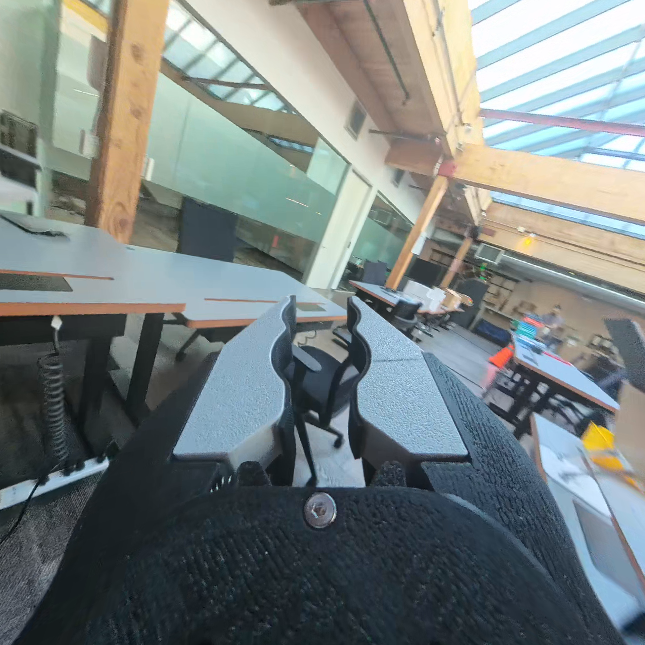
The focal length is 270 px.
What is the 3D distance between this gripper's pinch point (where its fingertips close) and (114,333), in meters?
0.884

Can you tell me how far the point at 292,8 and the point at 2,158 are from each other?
4.293 m

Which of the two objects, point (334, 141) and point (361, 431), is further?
point (334, 141)

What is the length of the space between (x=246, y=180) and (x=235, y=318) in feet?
10.385

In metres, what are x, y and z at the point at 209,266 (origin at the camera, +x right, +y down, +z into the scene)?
(-0.640, -0.315, 1.531)

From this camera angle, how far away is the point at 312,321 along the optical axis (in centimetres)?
160.1

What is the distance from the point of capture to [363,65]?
385.9 cm

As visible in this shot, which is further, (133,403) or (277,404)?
(133,403)

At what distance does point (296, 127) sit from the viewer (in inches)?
146.18

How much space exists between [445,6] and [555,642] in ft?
14.460

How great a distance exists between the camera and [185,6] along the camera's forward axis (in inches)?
91.37

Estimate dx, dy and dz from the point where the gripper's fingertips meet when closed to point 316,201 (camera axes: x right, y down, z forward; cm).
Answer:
(-9.6, -209.0, 454.8)

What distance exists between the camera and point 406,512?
50 millimetres

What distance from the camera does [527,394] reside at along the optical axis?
122.51 inches

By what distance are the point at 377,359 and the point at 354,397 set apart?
18 millimetres

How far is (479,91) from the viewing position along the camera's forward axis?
4.511 meters

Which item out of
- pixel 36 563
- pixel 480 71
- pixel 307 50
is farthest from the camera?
pixel 480 71

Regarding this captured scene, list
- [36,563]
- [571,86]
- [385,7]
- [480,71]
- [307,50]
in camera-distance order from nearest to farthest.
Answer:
[36,563] → [385,7] → [307,50] → [480,71] → [571,86]

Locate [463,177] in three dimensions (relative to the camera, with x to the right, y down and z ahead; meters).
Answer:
(2.486, -2.558, 4.775)

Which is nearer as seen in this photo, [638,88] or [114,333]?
[114,333]

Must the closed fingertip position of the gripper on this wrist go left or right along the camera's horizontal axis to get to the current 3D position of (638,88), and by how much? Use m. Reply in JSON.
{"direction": "right", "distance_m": 4.875}

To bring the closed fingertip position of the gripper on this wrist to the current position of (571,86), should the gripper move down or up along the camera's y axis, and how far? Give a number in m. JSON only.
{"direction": "up", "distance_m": 3.912}

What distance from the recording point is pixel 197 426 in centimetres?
7.0

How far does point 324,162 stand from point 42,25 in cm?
319.3

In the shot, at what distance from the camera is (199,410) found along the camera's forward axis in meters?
0.074

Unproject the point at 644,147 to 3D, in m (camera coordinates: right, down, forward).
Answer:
(4.982, -2.700, 4.187)

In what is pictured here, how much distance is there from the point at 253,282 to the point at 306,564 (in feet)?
5.370
